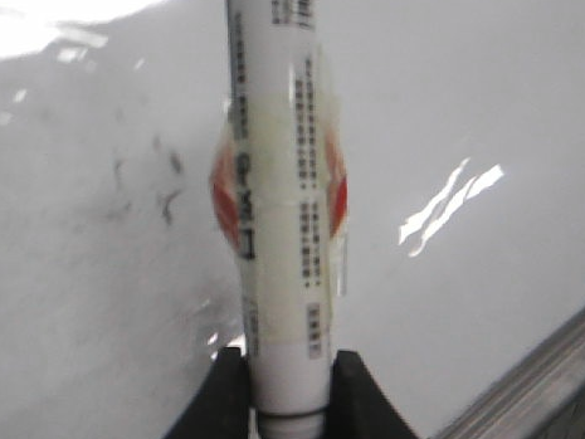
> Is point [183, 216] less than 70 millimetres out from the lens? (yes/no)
No
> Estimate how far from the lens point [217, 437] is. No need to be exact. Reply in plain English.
Approximately 82 millimetres.
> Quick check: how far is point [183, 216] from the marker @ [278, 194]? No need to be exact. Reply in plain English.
Best guess: 71 millimetres.
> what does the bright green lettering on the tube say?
lettering is black, not green, and too blurry to read
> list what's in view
white printed tube, dark gripper tips, shiny grey surface, something red behind the tube
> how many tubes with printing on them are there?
one
